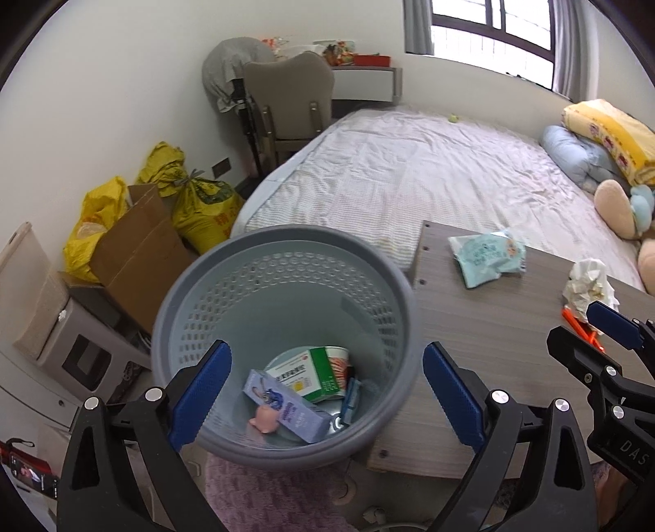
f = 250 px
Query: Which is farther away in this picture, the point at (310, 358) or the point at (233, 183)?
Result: point at (233, 183)
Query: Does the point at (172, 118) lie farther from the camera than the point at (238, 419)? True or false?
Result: True.
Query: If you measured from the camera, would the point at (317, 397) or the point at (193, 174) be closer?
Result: point at (317, 397)
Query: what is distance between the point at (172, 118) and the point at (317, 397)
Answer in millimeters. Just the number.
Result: 1398
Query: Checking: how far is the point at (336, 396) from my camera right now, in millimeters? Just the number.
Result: 367
